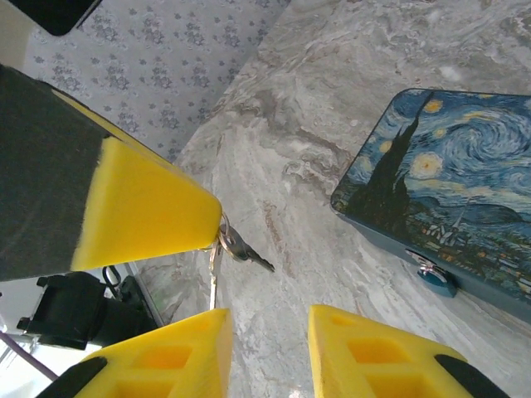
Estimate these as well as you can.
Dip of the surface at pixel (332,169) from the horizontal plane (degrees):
0
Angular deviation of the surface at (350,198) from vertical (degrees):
90
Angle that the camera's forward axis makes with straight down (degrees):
49
